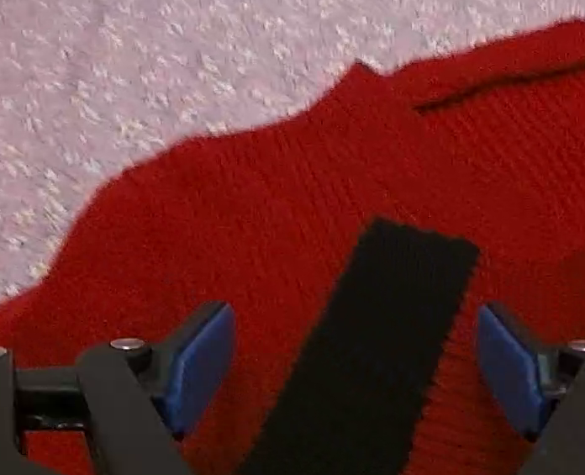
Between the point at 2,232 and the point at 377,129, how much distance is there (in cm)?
16.5

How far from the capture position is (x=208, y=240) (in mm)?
200

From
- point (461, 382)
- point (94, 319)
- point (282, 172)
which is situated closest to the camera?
point (461, 382)

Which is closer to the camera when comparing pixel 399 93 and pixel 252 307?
pixel 252 307

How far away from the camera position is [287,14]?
1.090 ft

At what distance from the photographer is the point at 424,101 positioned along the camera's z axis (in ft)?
0.812

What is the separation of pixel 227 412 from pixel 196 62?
0.668 feet

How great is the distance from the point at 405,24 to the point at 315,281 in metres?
0.169

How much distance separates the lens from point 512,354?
11.9 cm

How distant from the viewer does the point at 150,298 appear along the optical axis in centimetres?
18.9

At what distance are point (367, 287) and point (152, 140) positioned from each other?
139 millimetres

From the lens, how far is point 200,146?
0.224 meters

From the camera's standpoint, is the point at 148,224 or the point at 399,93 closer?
the point at 148,224

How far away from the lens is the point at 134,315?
7.31 inches

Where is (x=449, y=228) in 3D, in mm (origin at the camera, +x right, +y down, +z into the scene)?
(51, -3, 203)

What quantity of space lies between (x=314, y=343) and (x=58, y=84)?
236 mm

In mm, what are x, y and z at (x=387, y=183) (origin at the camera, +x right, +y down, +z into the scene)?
(34, -19, 221)

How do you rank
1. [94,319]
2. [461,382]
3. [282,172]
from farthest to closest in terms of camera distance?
[282,172]
[94,319]
[461,382]

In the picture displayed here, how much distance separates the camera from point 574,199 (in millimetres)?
203

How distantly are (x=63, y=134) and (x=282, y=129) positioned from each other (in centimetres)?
12.1

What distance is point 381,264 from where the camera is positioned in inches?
7.54

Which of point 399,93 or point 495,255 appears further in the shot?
point 399,93

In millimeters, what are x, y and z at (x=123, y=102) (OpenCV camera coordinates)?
(-86, -66, 303)
